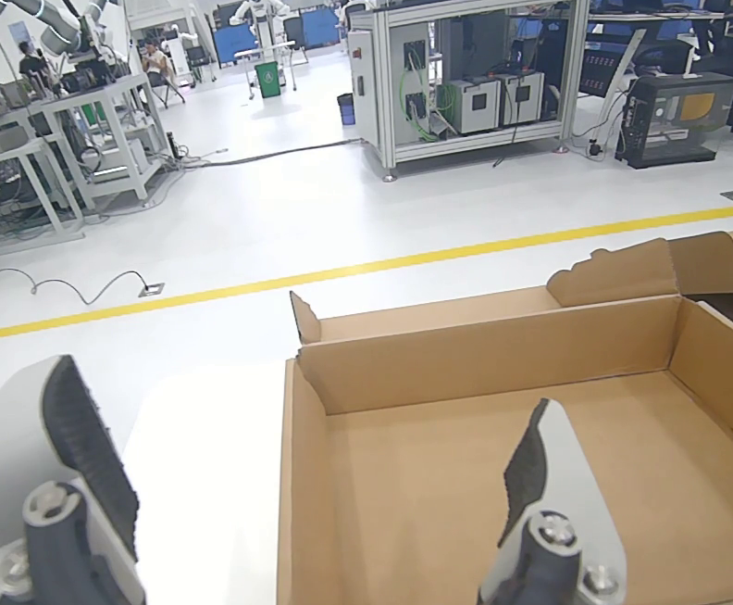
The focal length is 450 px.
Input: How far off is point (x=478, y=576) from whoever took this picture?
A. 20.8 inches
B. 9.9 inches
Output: B. 9.9 inches
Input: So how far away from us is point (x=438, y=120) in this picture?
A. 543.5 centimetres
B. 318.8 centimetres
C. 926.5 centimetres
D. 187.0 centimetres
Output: B. 318.8 centimetres
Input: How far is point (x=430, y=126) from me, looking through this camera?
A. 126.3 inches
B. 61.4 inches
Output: A. 126.3 inches
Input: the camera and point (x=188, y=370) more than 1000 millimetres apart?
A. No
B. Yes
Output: B. Yes
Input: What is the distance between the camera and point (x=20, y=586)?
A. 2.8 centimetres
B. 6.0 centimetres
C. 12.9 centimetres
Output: B. 6.0 centimetres
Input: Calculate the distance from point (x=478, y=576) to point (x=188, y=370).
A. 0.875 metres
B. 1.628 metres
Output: B. 1.628 metres
